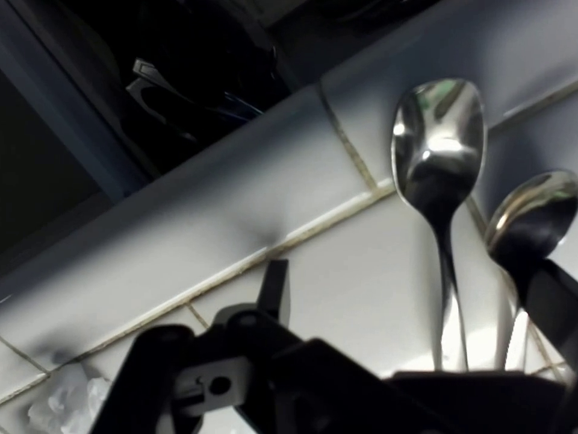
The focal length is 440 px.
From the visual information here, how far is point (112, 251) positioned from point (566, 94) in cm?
16.3

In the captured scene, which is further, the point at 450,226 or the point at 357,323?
the point at 357,323

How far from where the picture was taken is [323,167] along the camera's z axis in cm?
14.8

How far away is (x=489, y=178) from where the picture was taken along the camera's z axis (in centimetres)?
14.7

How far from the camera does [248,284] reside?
17.0 cm

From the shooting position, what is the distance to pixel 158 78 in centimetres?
27.6

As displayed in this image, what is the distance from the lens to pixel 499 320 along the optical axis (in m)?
0.17

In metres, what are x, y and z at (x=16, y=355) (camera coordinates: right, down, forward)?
(-0.109, 0.056, 0.189)

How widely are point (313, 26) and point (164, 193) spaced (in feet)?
0.58

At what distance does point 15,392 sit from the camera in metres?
0.20

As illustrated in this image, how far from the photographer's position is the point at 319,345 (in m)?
0.10

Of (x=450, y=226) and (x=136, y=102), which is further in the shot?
(x=136, y=102)

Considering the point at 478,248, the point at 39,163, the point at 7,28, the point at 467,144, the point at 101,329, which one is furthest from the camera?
the point at 39,163

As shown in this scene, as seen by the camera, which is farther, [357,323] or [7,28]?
[7,28]

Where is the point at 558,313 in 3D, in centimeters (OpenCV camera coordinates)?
(8.4, 3.0, 13.1)

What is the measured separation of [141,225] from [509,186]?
5.13 inches

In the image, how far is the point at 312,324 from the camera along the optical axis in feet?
0.57

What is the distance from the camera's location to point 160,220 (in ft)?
0.53

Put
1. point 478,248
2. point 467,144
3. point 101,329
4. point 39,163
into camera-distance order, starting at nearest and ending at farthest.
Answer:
1. point 467,144
2. point 478,248
3. point 101,329
4. point 39,163

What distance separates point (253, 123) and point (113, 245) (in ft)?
0.22

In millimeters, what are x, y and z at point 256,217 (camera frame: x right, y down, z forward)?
(-11, 0, 157)

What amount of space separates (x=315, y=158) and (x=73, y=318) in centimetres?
11.4

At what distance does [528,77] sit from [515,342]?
4.11 inches
